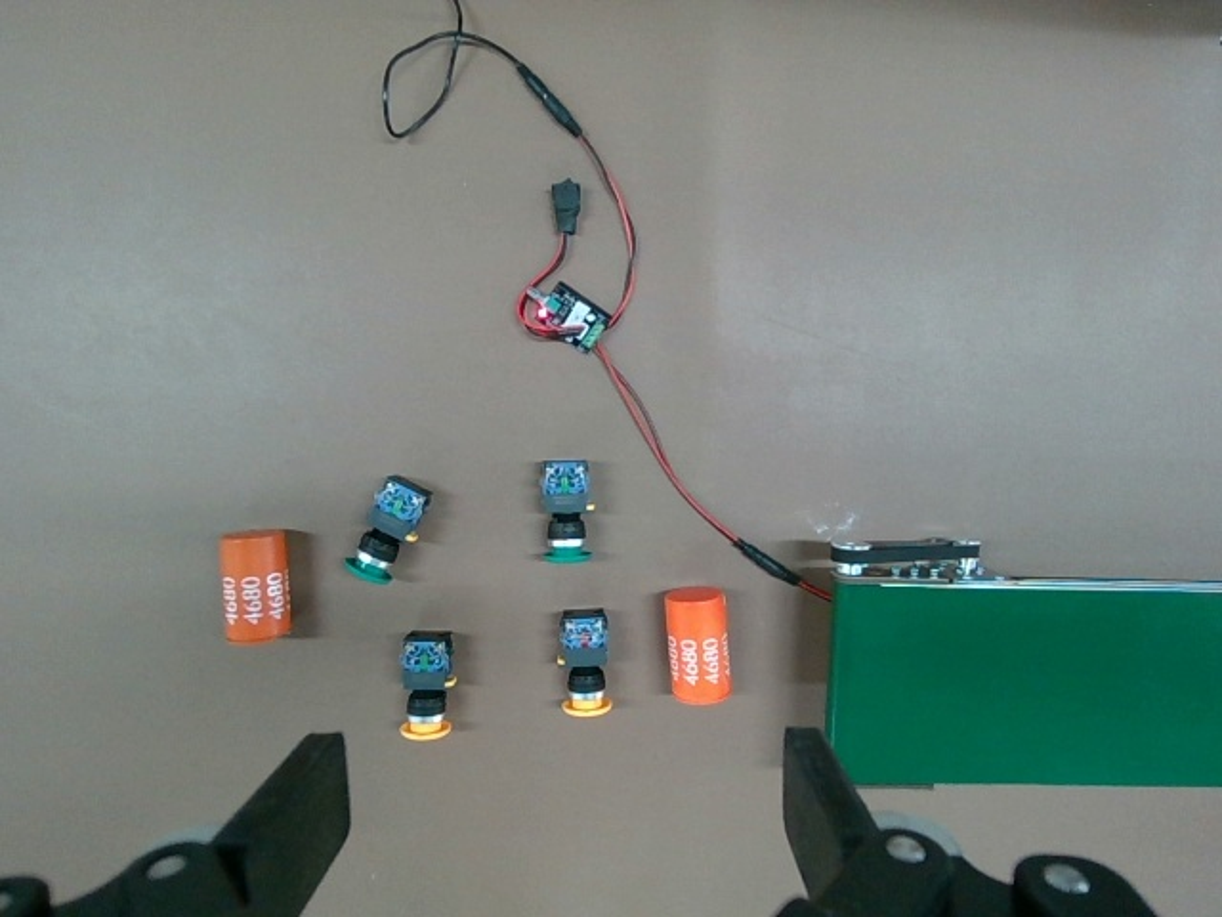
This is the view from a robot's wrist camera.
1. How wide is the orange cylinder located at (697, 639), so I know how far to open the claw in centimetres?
about 4.3cm
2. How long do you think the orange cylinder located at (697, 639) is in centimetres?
about 8.7cm
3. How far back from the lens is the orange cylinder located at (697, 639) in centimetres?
about 55.3cm
